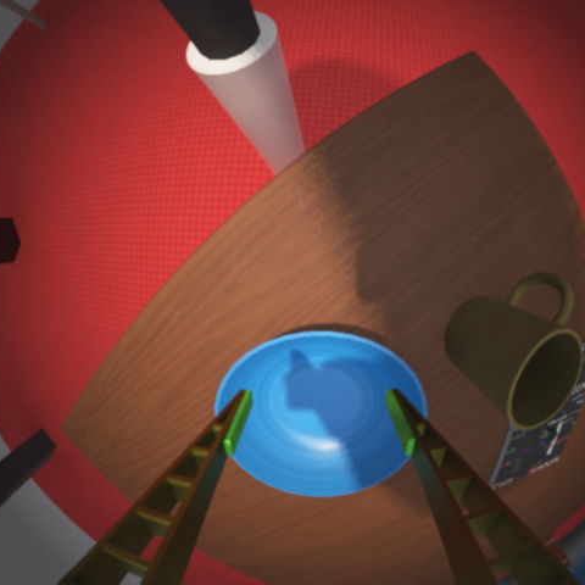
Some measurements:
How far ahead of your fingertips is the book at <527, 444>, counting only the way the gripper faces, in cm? 10.2 cm
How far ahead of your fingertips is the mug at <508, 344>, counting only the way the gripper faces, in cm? 3.2 cm
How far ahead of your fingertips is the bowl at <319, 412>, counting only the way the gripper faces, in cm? 11.6 cm
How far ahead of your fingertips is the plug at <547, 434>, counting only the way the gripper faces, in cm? 9.0 cm
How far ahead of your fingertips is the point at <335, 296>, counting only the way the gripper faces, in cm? 11.9 cm
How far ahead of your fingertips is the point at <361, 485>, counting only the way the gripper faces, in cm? 7.2 cm
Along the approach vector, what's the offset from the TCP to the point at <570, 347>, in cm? 2.1 cm
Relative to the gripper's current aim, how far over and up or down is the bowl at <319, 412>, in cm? 0.2 cm right; 8.9 cm down
